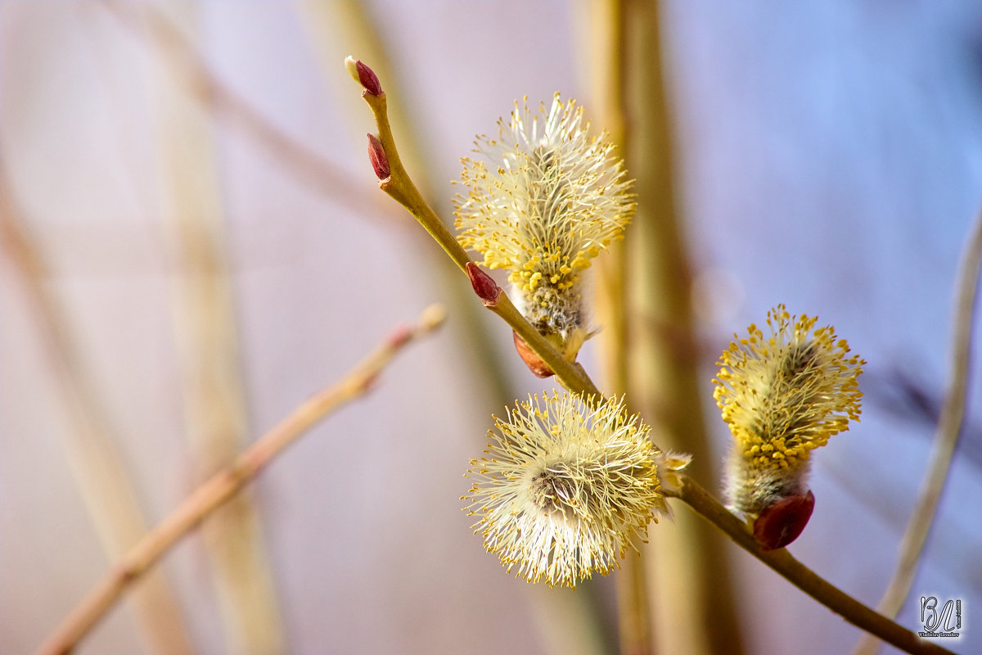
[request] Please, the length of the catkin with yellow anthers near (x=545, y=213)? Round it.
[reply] I'd guess 3 centimetres.
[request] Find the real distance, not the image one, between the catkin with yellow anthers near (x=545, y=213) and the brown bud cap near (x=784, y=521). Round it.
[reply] That's roughly 4 centimetres.
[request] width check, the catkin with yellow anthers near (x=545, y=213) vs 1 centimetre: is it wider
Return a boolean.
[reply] True
